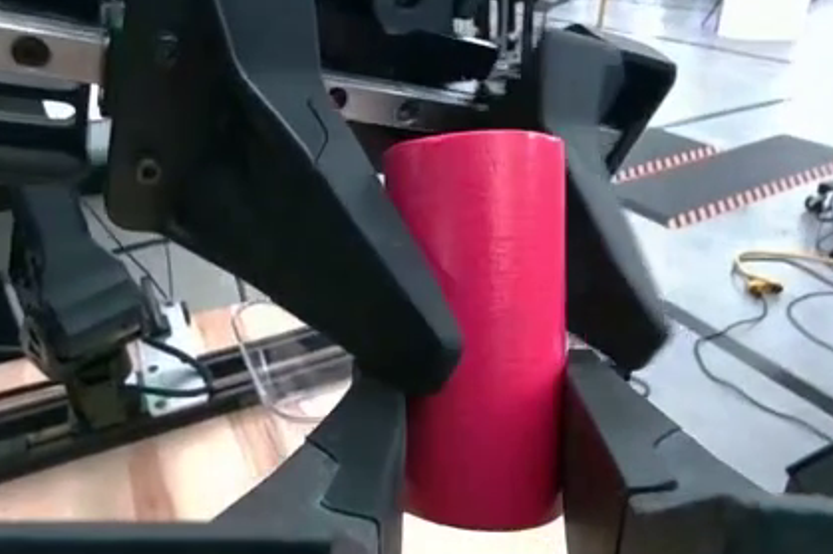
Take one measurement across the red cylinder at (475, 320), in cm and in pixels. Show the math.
Physical size ≈ 5.9 cm
Endpoints: (473, 132), (479, 529)
Size in pixels = sqrt((479 - 473)^2 + (529 - 132)^2) = 397 px
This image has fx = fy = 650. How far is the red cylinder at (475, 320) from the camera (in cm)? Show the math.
Depth = focal length * physical size / size in pixels = 650 * 5.9 / 397 = 9.7 cm
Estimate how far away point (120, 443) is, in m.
0.074
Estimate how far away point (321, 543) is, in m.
0.037
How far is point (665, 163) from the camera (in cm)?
330.7
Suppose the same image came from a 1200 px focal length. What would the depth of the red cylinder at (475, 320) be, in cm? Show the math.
Depth = focal length * physical size / size in pixels = 1200 * 5.9 / 397 = 17.8 cm
